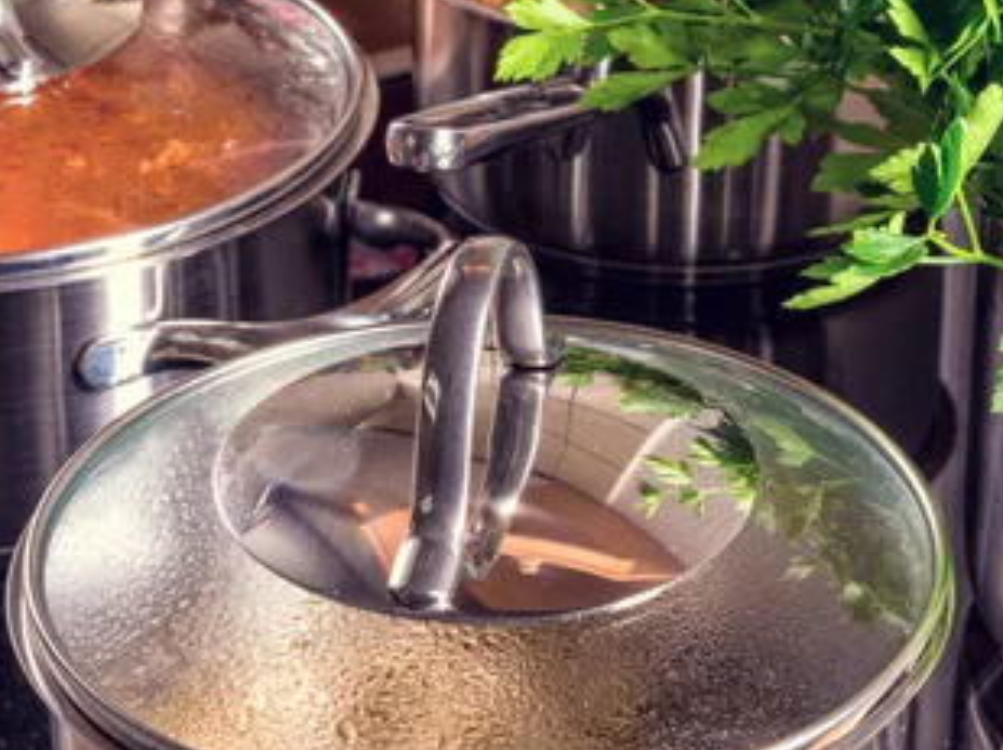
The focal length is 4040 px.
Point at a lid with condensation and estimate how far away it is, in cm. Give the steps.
Pixel: (488, 573)
Endpoints: (14, 592), (949, 566)
Size in the image = √((949 − 14)² + (592 − 566)²) = 935 px
True size ≈ 23.3 cm
Distance from the camera = focal length × true size ÷ size in the image = 4040 × 23.3 ÷ 935 = 100.7 cm
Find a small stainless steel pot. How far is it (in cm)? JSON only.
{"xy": [540, 121], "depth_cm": 125.3}
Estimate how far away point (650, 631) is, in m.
0.994
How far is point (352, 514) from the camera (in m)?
1.020
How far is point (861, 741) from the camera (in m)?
0.978
